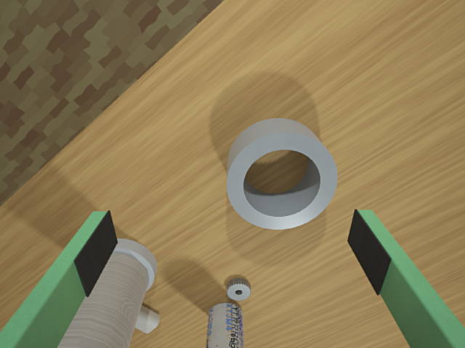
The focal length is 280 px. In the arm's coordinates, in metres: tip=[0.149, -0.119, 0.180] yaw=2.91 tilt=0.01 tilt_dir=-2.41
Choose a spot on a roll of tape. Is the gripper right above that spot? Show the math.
Roll of tape: at (290, 200)
Spot straight below the gripper: (231, 111)
Error right in the image ≈ 0.066 m
Error up in the image ≈ -0.096 m
Image right, in the arm's axes = (cos(yaw), sin(yaw)) = (cos(2.91), sin(2.91)) = (-0.973, 0.230)
Image up, in the arm's axes = (-sin(yaw), cos(yaw)) = (-0.230, -0.973)
Move = error right × image right + error up × image up = 0.066 × (-0.973, 0.230) + (-0.096) × (-0.230, -0.973) = (-0.042, 0.109) m
Target = tip + move = (0.149, -0.119) + (-0.042, 0.109) = (0.107, -0.010) m
Distance to move = √((-0.042)² + 0.109²) = 0.117 m
Lined up (within 0.02 m)? 0.117 ≥ 0.02, so no
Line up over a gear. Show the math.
Gear: at (238, 289)
Spot straight below the gripper: (231, 111)
Error right in the image ≈ 0.007 m
Error up in the image ≈ -0.251 m
Image right, in the arm's axes = (cos(yaw), sin(yaw)) = (cos(2.91), sin(2.91)) = (-0.973, 0.230)
Image up, in the arm's axes = (-sin(yaw), cos(yaw)) = (-0.230, -0.973)
Move = error right × image right + error up × image up = 0.007 × (-0.973, 0.230) + (-0.251) × (-0.230, -0.973) = (0.051, 0.246) m
Target = tip + move = (0.149, -0.119) + (0.051, 0.246) = (0.200, 0.127) m
Distance to move = √(0.051² + 0.246²) = 0.251 m
Already lined up (within 0.02 m)? 0.251 ≥ 0.02, so no
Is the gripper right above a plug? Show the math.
Plug: at (147, 320)
Spot straight below the gripper: (231, 111)
Error right in the image ≈ -0.127 m
Error up in the image ≈ -0.303 m
Image right, in the arm's axes = (cos(yaw), sin(yaw)) = (cos(2.91), sin(2.91)) = (-0.973, 0.230)
Image up, in the arm's axes = (-sin(yaw), cos(yaw)) = (-0.230, -0.973)
Move = error right × image right + error up × image up = -0.127 × (-0.973, 0.230) + (-0.303) × (-0.230, -0.973) = (0.193, 0.266) m
Target = tip + move = (0.149, -0.119) + (0.193, 0.266) = (0.342, 0.147) m
Distance to move = √(0.193² + 0.266²) = 0.329 m
Lined up (within 0.02 m)? 0.329 ≥ 0.02, so no
